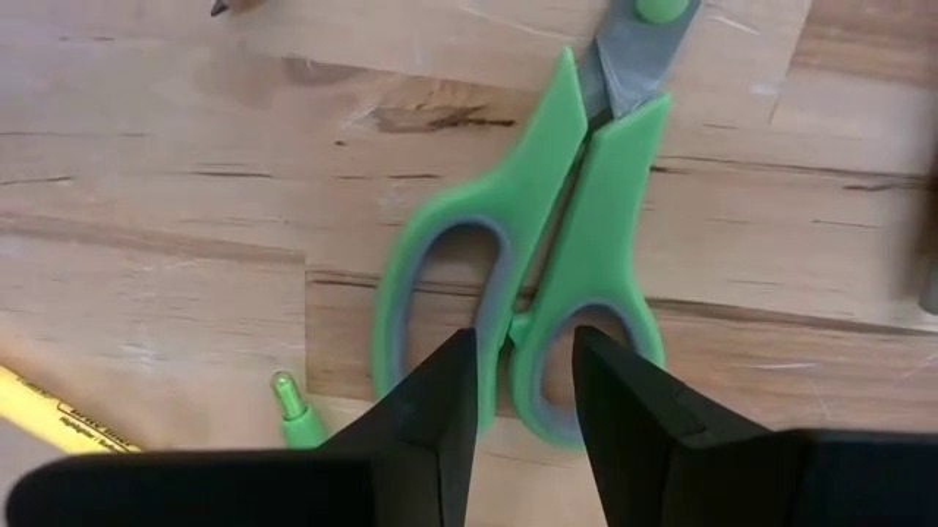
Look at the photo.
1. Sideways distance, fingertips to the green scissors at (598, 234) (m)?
right by 0.016
